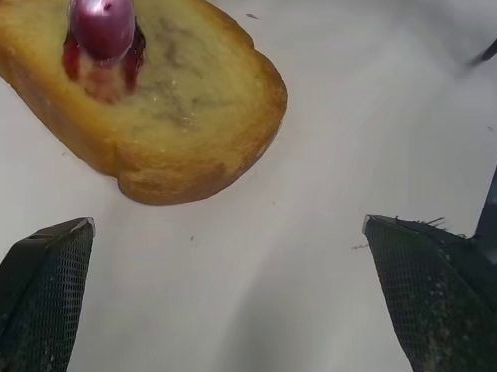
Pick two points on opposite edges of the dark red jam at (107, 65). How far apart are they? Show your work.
True span ≈ 3.4 cm
Endpoints: (65, 71), (143, 60)
Span in the image = √((143 - 65)² + (71 - 60)²) = 79 px
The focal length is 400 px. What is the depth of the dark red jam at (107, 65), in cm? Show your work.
Distance from the camera = focal length × true span / span in the image = 400 × 3.4 / 79 = 17.2 cm
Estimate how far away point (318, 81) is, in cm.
22.0
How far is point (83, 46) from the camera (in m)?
0.17
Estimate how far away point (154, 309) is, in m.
0.14
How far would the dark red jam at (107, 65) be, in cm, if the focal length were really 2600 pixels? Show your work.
Distance from the camera = focal length × true span / span in the image = 2600 × 3.4 / 79 = 111.9 cm
